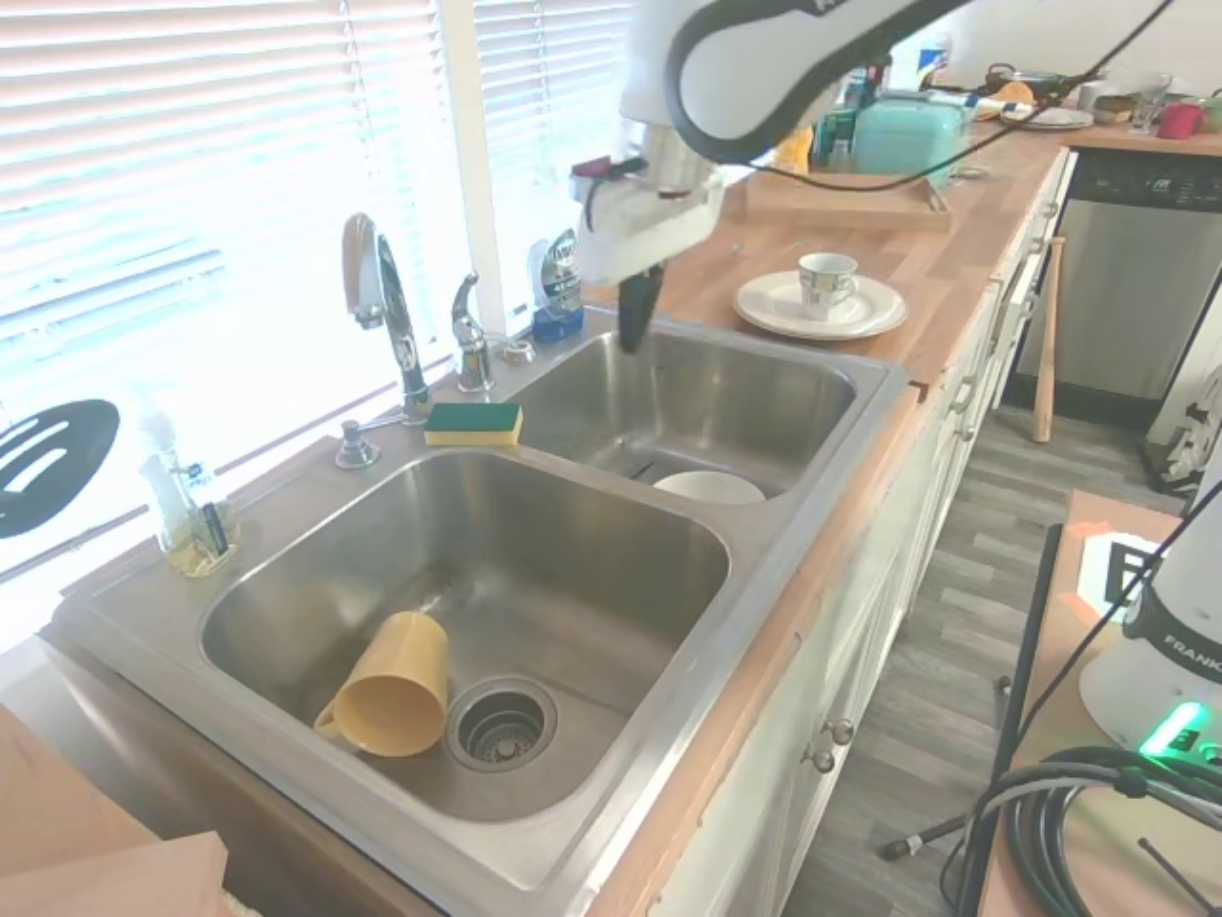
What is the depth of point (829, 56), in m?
0.462
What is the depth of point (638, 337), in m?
0.740
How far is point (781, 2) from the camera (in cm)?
46.1
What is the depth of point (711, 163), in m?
0.639
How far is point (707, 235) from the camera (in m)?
0.753
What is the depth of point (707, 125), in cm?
50.2
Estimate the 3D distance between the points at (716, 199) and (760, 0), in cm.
26.7
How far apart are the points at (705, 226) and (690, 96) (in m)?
0.246
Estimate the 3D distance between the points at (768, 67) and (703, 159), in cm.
15.7
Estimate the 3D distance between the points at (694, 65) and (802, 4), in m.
0.073
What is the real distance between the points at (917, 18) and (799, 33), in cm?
6.7
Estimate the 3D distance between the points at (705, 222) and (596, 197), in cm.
17.9
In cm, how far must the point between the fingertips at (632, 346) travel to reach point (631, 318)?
3.9
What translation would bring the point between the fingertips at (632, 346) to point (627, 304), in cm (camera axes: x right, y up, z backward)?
-0.7, 3.5, 3.9
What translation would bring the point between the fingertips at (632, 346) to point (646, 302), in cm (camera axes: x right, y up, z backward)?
1.2, 3.6, 4.1
